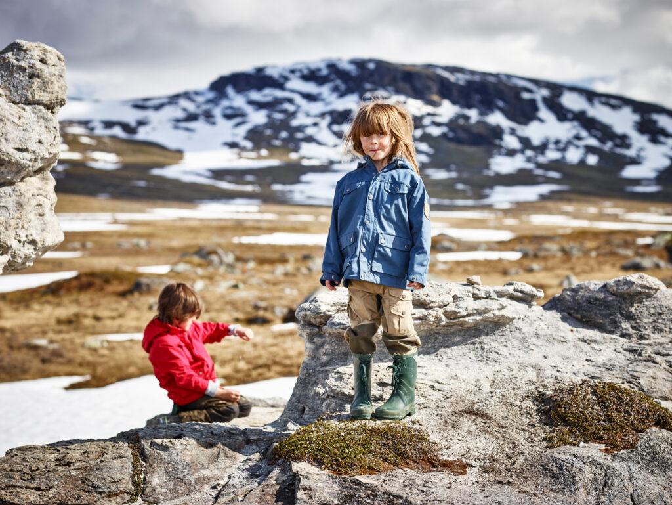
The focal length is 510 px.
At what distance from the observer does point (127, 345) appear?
19.3m

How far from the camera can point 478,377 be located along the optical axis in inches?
238

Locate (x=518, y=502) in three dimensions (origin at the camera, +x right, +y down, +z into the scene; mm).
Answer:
(1415, 1930, 3967)

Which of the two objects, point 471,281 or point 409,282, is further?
point 471,281

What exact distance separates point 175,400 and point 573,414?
4904 millimetres

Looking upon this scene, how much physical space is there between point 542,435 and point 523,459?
0.48 meters

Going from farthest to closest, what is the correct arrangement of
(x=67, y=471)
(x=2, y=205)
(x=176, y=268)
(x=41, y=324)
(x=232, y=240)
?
1. (x=232, y=240)
2. (x=176, y=268)
3. (x=41, y=324)
4. (x=2, y=205)
5. (x=67, y=471)

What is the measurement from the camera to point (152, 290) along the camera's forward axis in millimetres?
28078

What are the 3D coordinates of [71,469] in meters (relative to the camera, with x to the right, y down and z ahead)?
(-2.44, 2.00, 4.72)

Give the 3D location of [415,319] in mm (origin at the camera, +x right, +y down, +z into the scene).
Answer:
(1052, 891, 6820)

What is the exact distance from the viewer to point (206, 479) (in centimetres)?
474

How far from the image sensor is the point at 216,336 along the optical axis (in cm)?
726

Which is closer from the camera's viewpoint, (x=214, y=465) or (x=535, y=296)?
(x=214, y=465)

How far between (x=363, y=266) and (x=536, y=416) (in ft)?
7.73

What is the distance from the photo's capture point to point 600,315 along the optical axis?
755cm

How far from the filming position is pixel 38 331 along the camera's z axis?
2134 centimetres

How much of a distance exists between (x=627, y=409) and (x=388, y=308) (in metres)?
2.57

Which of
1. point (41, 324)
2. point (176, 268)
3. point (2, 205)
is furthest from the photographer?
point (176, 268)

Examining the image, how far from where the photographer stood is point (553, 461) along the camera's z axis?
14.6 feet

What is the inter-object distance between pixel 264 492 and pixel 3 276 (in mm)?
36780

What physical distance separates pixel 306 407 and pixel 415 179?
10.5 ft

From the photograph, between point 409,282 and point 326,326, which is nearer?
point 409,282

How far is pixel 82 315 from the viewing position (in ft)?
79.4
